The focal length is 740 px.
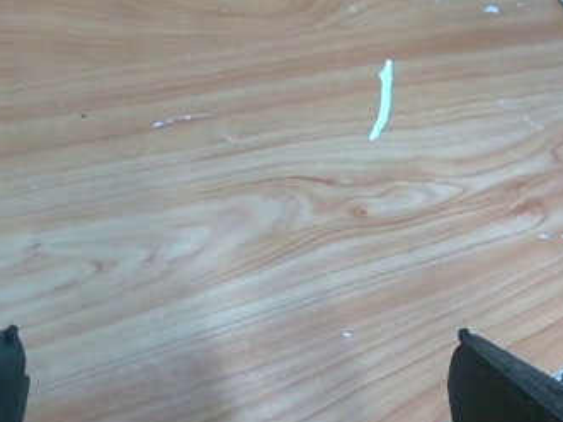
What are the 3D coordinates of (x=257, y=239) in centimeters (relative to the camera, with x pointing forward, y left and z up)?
(22.6, 0.8, -0.9)

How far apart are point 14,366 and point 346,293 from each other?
118 mm

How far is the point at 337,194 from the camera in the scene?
9.55 inches

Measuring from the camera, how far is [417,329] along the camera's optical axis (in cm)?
23.8

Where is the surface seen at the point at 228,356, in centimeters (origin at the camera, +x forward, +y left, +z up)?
(21.0, 1.5, -4.2)

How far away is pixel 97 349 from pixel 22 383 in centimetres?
5.2

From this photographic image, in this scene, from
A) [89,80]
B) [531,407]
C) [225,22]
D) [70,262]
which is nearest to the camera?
[531,407]

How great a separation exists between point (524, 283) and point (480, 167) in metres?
0.044

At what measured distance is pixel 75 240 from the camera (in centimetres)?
20.4

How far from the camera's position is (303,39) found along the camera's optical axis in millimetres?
258

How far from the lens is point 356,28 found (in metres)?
0.269

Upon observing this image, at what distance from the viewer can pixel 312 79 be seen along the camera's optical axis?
254 millimetres

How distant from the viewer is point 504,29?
0.978 feet

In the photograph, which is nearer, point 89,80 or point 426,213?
point 89,80

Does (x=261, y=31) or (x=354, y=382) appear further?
(x=261, y=31)

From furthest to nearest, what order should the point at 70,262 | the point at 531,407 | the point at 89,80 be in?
the point at 89,80, the point at 70,262, the point at 531,407

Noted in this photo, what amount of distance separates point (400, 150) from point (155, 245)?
0.095m

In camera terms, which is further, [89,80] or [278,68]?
[278,68]

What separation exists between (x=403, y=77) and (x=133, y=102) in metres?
0.101

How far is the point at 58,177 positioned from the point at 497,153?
0.158 m

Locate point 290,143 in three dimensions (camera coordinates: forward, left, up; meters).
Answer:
(0.242, -0.002, 0.021)

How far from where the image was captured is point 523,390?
11.3cm

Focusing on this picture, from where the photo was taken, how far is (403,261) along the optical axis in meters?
0.244
